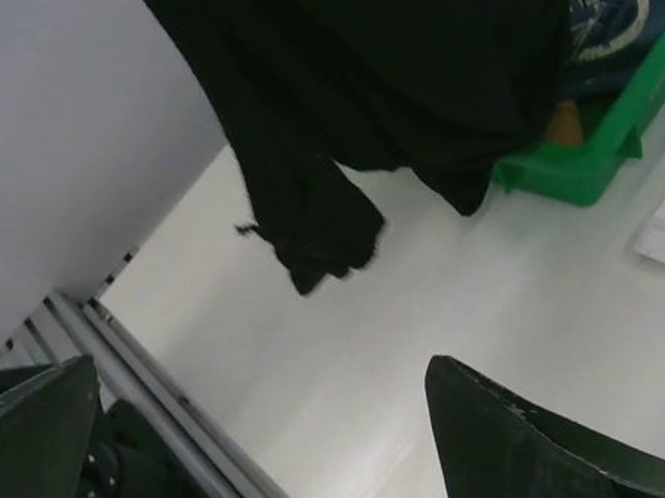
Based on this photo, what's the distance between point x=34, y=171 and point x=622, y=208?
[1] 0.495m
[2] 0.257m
[1]
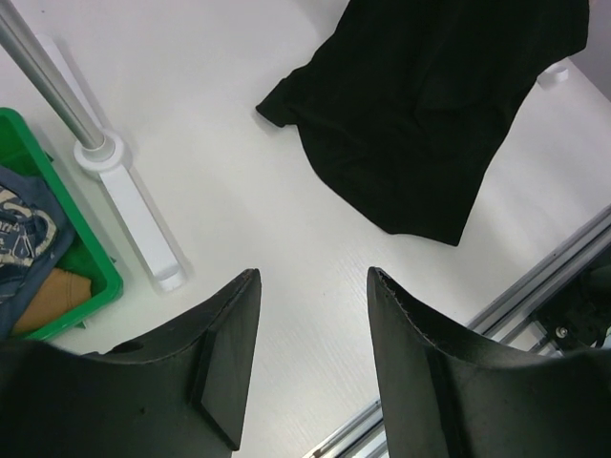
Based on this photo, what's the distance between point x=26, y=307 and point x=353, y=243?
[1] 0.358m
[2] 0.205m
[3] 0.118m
[1]
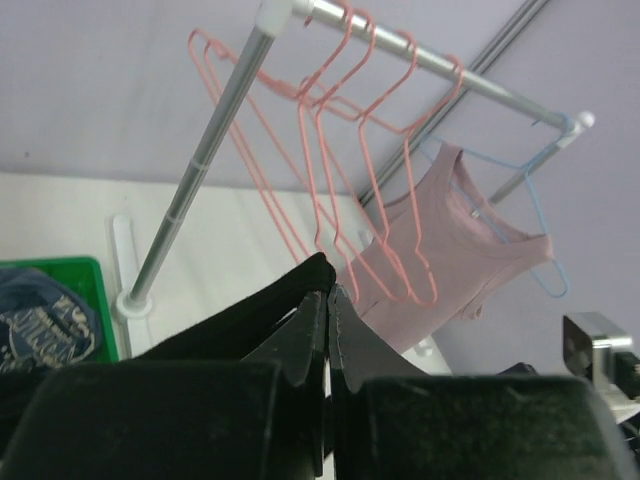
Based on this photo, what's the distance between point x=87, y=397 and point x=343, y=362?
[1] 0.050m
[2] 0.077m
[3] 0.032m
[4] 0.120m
[1]
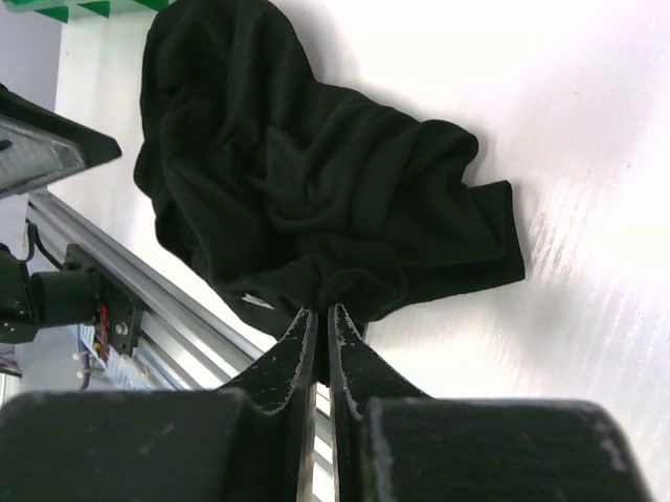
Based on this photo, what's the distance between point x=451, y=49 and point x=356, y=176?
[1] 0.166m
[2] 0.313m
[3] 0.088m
[3]
